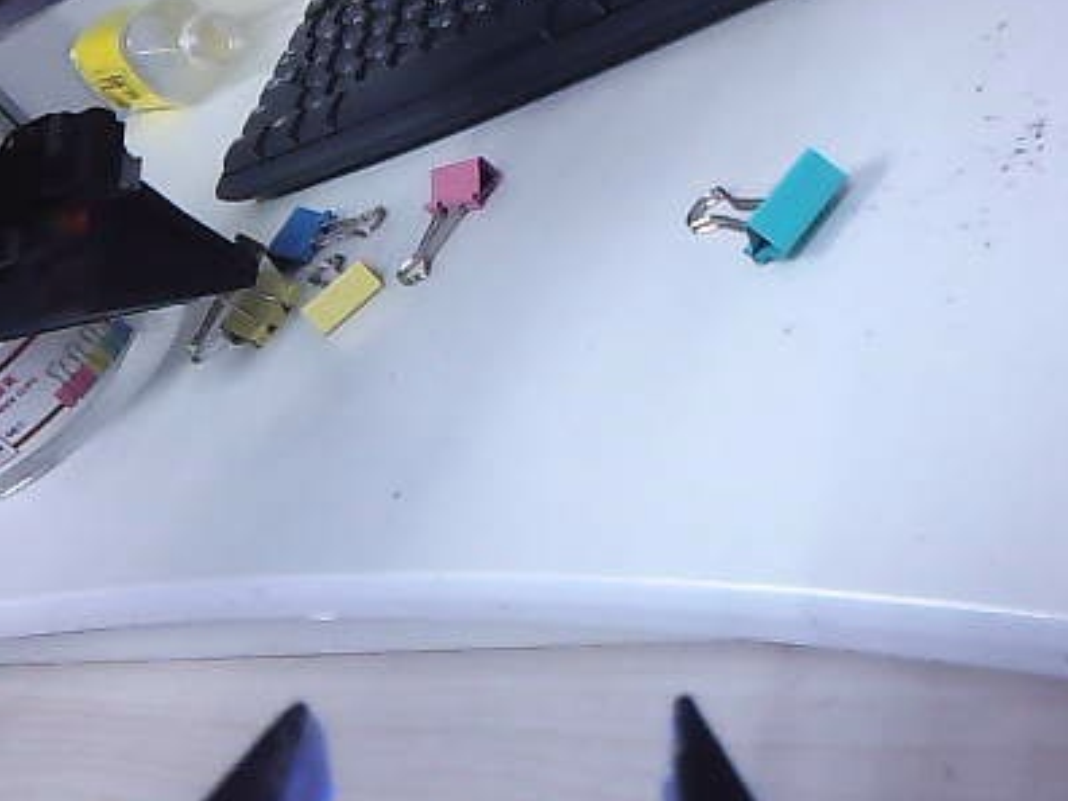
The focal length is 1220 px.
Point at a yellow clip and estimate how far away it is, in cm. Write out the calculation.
Pixel: (351, 289)
Edges: (316, 324), (369, 270)
Size in pixels = √((369 − 316)² + (324 − 270)²) = 76 px
Actual size ≈ 2.5 cm
Depth = focal length × actual size ÷ size in pixels = 1220 × 2.5 ÷ 76 = 40.1 cm
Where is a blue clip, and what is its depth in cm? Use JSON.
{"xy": [778, 222], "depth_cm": 28.3}
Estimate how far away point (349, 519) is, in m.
0.32
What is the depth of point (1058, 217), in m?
0.25
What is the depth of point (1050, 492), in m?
0.20
